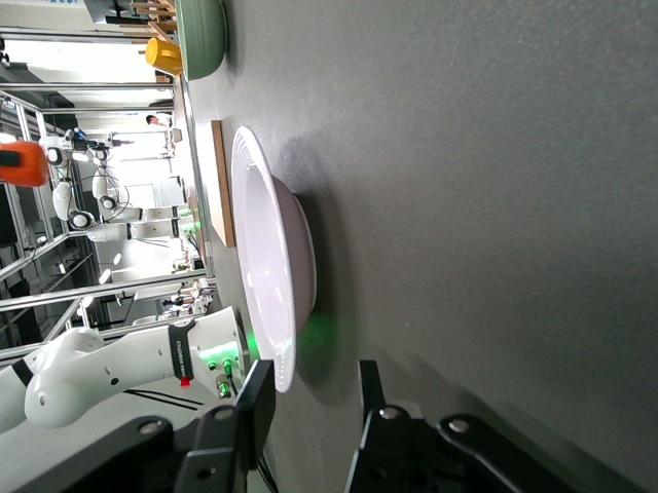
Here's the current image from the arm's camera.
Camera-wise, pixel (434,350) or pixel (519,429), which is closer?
Pixel (519,429)

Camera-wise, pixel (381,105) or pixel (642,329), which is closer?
Pixel (642,329)

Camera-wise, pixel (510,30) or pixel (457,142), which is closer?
Pixel (510,30)

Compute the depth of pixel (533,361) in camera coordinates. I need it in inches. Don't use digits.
Five inches

